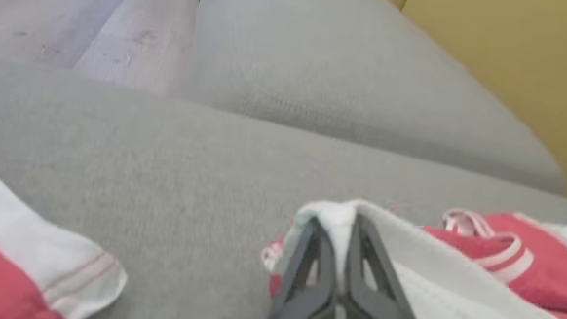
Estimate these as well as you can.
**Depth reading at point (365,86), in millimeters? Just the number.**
634

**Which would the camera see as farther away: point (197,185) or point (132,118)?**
point (132,118)

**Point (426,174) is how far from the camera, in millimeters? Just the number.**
409

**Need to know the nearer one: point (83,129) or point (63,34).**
point (83,129)

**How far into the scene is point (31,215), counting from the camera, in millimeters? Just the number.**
195

